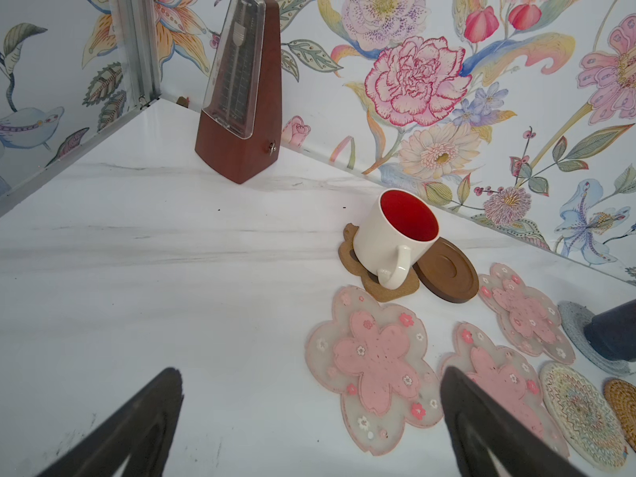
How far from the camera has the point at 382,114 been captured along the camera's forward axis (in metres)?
0.472

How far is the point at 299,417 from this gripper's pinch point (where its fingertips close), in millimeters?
177

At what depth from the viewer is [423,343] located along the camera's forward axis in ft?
1.076

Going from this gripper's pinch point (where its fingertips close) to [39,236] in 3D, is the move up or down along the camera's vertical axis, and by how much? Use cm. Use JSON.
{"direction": "up", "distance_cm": 5.0}

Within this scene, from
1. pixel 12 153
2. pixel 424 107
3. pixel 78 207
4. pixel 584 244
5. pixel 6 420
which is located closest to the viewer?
pixel 6 420

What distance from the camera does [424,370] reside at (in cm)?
30.7

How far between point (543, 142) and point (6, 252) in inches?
29.09

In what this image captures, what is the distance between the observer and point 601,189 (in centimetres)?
51.5

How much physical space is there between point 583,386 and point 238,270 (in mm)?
467

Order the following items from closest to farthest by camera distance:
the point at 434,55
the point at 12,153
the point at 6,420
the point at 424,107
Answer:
1. the point at 6,420
2. the point at 12,153
3. the point at 434,55
4. the point at 424,107

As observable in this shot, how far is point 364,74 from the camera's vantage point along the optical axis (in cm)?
43.5

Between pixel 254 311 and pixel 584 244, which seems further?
pixel 584 244

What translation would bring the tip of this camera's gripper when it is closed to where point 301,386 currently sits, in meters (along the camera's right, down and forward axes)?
(-0.013, 0.082, 0.160)

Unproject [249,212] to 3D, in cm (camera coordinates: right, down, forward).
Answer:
(-9.4, -3.4, 36.4)

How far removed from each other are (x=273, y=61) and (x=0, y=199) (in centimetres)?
36.7

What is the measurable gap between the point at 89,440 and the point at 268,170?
396 millimetres

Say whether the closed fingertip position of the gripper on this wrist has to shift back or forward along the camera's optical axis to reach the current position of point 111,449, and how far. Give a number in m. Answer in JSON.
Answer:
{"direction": "back", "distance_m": 0.032}

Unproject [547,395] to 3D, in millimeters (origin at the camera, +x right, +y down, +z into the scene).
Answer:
(280, 179, 338)

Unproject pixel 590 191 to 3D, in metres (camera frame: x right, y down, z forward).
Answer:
(0.519, -0.084, 0.521)

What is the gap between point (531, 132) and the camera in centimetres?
46.4

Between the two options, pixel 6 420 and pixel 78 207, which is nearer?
pixel 6 420

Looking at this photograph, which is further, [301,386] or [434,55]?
[434,55]

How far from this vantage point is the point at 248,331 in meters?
0.270

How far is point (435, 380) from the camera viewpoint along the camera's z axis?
11.96 inches

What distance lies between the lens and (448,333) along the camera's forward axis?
1.151 ft

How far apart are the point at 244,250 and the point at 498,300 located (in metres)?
0.383

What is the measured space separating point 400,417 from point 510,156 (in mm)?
468
